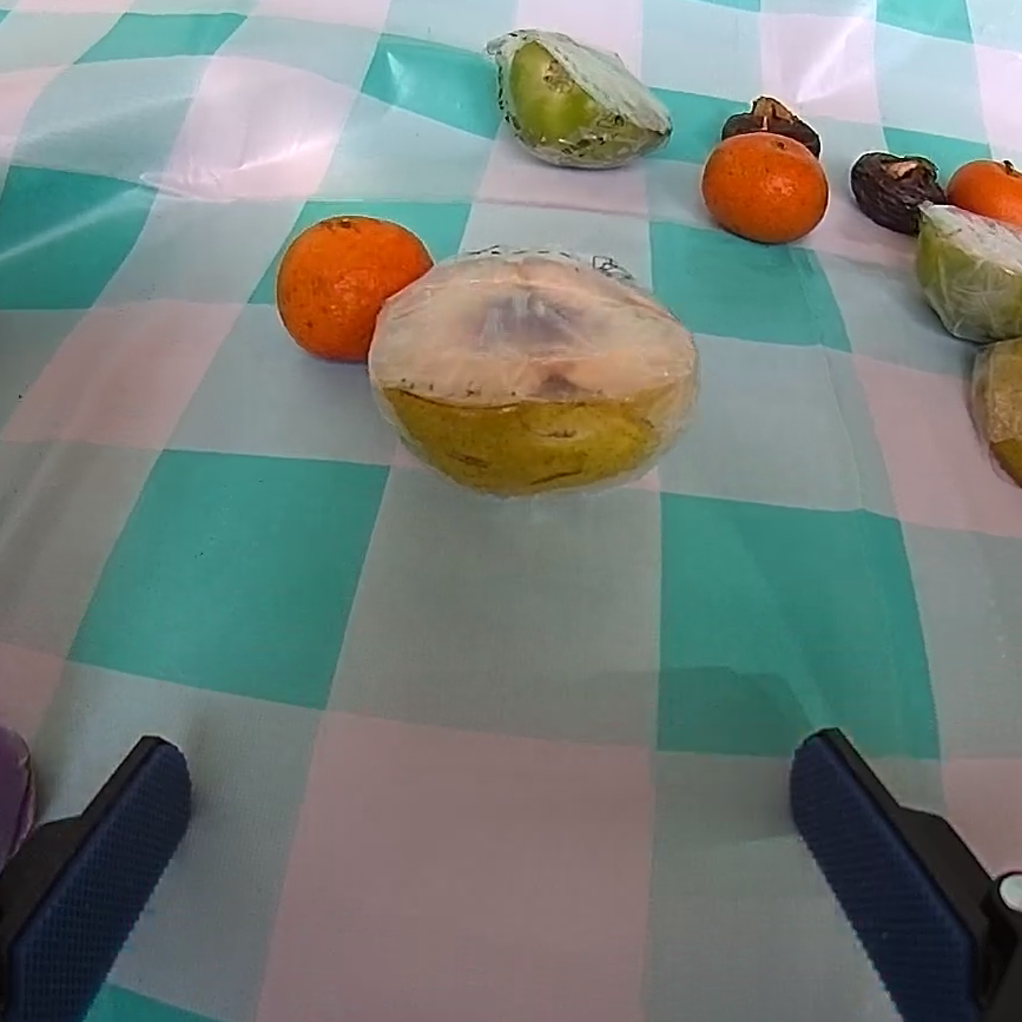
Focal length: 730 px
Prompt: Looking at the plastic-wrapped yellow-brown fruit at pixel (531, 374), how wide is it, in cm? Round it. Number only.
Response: 6

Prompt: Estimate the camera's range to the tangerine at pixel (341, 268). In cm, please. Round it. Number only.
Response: 15

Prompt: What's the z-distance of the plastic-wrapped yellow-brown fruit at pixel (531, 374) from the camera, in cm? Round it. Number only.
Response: 12

